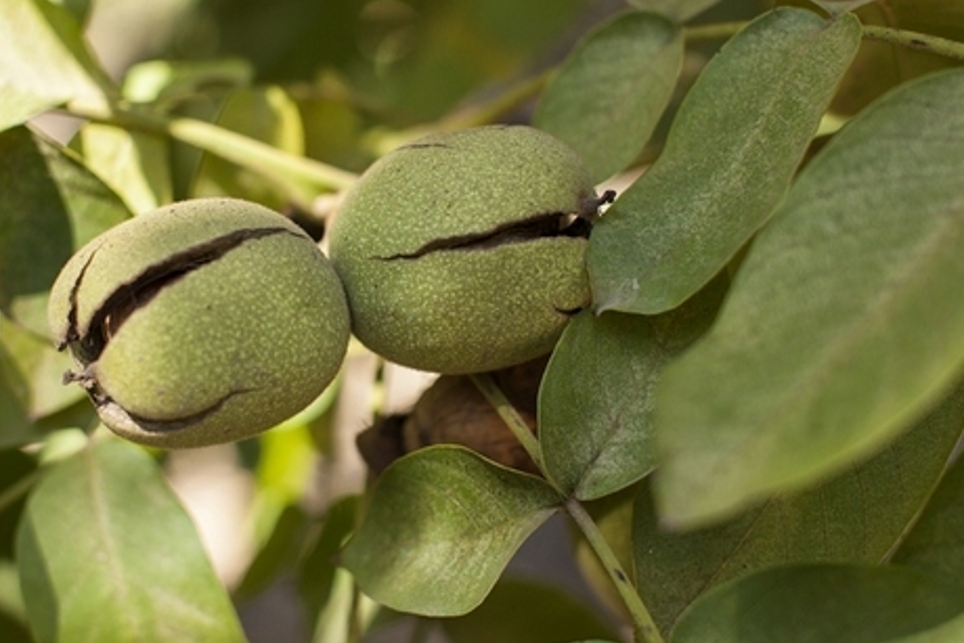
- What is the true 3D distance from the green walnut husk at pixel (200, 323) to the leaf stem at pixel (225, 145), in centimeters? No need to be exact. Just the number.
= 9
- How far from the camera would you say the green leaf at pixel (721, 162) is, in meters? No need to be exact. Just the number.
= 0.30
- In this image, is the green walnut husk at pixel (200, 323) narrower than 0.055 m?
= Yes
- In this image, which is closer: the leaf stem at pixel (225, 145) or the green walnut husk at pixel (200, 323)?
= green walnut husk
